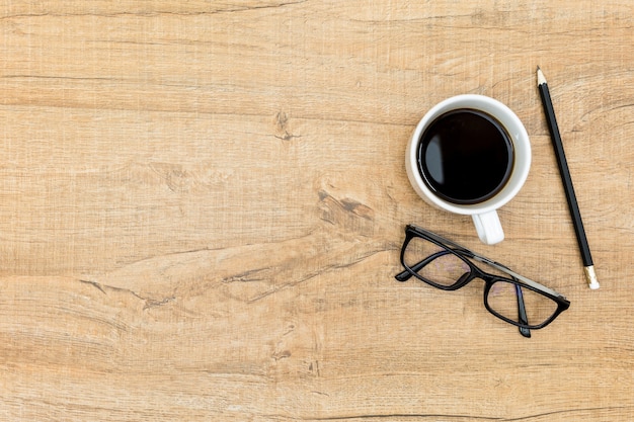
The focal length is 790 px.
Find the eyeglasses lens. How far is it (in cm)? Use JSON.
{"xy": [433, 262], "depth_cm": 65.2}
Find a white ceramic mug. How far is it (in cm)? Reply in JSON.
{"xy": [509, 187], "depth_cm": 59.6}
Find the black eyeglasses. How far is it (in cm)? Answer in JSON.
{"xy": [497, 281], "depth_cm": 64.0}
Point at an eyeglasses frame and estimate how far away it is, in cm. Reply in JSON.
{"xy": [481, 275], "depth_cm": 63.7}
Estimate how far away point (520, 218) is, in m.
0.649
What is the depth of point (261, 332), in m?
0.651
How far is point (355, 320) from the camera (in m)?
0.652
